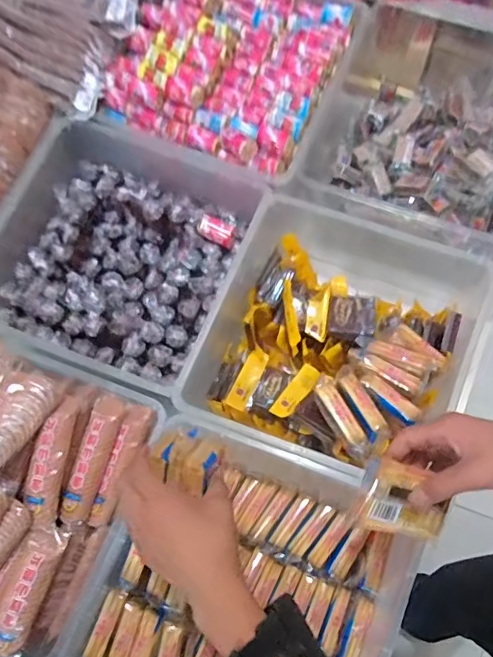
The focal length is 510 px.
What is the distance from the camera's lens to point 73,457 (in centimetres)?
51.7

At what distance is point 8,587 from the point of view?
46.5 cm

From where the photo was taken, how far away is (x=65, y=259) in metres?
0.672

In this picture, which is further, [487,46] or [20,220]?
[487,46]

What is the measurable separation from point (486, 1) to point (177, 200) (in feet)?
3.229

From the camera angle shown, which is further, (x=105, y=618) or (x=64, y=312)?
(x=64, y=312)

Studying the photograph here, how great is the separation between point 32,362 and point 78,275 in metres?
0.156

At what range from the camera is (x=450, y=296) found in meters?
0.706

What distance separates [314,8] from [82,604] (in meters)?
0.772

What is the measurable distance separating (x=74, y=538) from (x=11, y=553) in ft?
0.192

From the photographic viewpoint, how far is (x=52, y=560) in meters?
0.469

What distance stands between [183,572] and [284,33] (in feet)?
2.211

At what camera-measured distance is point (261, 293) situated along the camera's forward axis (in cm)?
67.4

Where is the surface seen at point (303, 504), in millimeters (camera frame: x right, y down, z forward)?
(69, 212, 571)

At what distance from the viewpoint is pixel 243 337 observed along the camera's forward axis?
0.669m

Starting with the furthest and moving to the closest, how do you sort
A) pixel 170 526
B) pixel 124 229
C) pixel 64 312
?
pixel 124 229 > pixel 64 312 > pixel 170 526

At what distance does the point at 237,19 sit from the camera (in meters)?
0.744

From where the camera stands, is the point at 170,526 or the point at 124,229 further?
the point at 124,229

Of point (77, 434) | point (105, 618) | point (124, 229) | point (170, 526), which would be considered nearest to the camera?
point (170, 526)

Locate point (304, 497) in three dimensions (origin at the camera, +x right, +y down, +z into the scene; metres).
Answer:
(0.070, 0.204, 0.573)

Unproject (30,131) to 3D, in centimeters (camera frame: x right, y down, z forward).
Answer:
(-25.0, -21.8, 67.4)

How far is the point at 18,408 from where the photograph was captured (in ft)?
1.629

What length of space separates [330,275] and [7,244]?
1.417 feet
